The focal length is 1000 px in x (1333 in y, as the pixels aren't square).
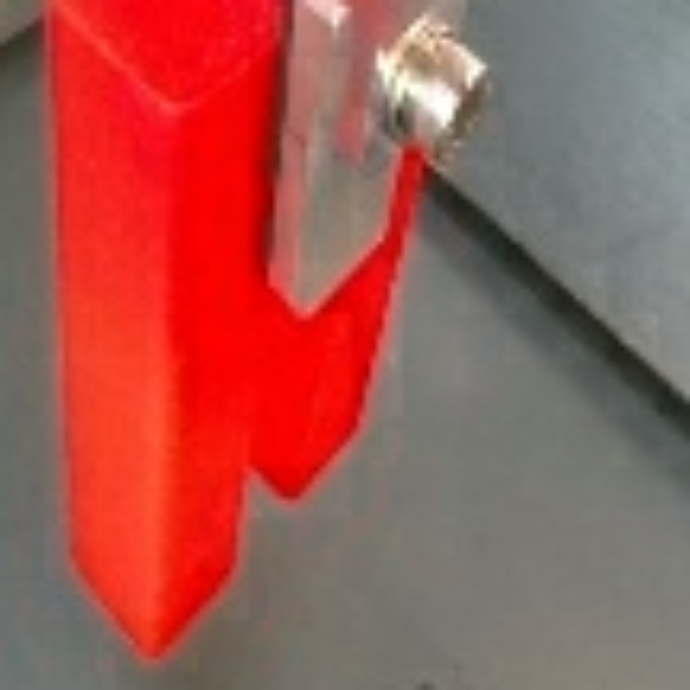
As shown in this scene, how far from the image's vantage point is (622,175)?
30.5 centimetres

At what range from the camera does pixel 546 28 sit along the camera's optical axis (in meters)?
0.316

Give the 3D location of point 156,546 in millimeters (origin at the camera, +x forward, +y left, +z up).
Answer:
(169, 32, -26)

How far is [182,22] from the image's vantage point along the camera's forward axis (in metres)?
0.124

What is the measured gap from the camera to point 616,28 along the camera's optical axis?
12.15 inches

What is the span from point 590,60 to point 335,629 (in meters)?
0.149

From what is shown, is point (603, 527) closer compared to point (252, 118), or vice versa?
point (252, 118)

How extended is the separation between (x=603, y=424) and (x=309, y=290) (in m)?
0.176

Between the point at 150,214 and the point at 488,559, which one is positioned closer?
the point at 150,214

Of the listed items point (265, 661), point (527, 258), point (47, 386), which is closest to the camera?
point (265, 661)

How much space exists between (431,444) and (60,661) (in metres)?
0.112

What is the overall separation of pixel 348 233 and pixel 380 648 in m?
0.128

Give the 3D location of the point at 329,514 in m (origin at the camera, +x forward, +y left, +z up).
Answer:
(0.269, 0.005, -0.034)

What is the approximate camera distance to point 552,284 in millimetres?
323

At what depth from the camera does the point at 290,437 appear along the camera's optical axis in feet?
0.653

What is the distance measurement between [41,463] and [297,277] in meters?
0.142

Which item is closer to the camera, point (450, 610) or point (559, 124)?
point (450, 610)

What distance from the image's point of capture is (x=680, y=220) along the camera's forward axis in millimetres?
299

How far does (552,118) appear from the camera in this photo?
31.4 cm

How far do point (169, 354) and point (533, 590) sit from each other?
156mm

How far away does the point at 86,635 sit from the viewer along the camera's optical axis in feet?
0.782

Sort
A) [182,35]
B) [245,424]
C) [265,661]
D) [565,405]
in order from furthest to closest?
[565,405] → [265,661] → [245,424] → [182,35]

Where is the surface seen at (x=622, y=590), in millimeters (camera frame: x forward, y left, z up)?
(275, -71, -48)
